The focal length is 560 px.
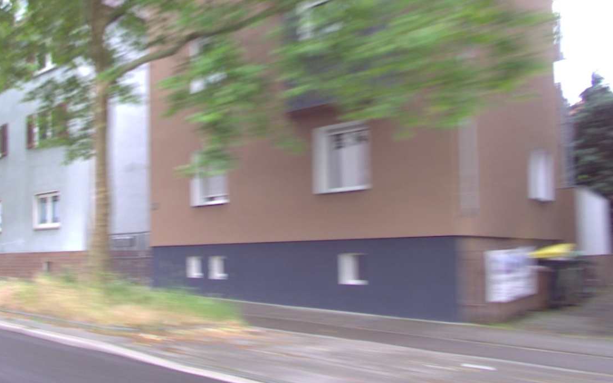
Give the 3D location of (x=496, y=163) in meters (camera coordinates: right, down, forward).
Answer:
(4.23, -0.58, 13.24)

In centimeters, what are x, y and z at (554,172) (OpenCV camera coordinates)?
(750, -54, 1813)

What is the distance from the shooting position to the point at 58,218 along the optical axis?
19.6m

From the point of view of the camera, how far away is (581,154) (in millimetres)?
22845

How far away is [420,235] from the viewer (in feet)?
38.2

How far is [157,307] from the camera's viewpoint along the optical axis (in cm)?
833

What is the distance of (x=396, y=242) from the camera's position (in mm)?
11987

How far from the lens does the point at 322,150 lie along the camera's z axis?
13366mm

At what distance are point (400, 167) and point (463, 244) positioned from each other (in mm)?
1998

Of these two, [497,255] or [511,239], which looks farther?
[511,239]

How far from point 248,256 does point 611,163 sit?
15.6m

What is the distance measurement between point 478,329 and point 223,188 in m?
7.71

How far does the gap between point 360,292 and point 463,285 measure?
7.25ft

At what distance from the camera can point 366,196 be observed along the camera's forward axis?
12.4m

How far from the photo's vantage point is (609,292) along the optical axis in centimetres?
1920

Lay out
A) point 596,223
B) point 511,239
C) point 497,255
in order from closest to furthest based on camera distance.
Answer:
point 497,255 < point 511,239 < point 596,223

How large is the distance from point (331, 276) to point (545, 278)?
510cm

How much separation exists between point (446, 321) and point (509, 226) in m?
3.65

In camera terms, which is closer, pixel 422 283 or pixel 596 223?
pixel 422 283

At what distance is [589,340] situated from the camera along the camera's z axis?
9.47 m

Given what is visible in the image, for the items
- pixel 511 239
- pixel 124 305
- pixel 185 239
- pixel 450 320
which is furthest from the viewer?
pixel 185 239

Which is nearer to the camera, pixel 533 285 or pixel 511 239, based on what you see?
pixel 533 285

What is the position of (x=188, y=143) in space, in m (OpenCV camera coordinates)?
(-3.39, -1.34, 15.74)
